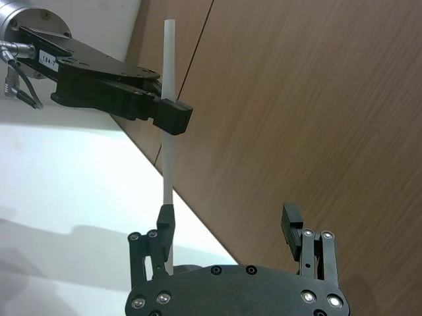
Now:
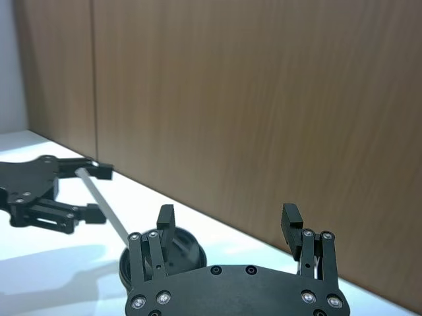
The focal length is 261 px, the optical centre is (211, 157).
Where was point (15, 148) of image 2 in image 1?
[94, 130]
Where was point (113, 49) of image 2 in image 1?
[206, 79]
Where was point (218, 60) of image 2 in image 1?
[299, 126]
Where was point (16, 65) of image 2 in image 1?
[121, 61]
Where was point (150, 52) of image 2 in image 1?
[238, 94]
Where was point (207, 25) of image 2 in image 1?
[300, 91]
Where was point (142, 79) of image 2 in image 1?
[222, 115]
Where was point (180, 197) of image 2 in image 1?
[216, 233]
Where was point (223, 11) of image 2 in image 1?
[320, 85]
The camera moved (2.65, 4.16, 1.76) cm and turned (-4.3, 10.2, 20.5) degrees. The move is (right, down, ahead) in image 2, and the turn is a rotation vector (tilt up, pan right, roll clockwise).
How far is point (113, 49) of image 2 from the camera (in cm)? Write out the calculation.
Same point in image 1: (206, 79)
Lens distortion: small
Without the rotation = (206, 79) rotated by (4.3, -10.2, -20.5) degrees = (127, 71)
Shift in y = 71 − 49 = 22 px
Pixels from centre = 71 − 157 = -86 px
Depth = (focal length × move down − pixels from centre × move ahead) ÷ shift = (261 × 4.16 − (-86) × 1.76) ÷ 22 = (1085.76 − (-151.36)) ÷ 22 = 1237.12 ÷ 22 = 56.2 cm
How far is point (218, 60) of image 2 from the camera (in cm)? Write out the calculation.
Same point in image 1: (299, 126)
Lens distortion: small
Without the rotation = (299, 126) rotated by (4.3, -10.2, -20.5) degrees = (232, 88)
Shift in y = 88 − 60 = 28 px
Pixels from centre = 88 − 157 = -69 px
Depth = (focal length × move down − pixels from centre × move ahead) ÷ shift = (261 × 4.16 − (-69) × 1.76) ÷ 28 = (1085.76 − (-121.44)) ÷ 28 = 1207.2 ÷ 28 = 43.1 cm
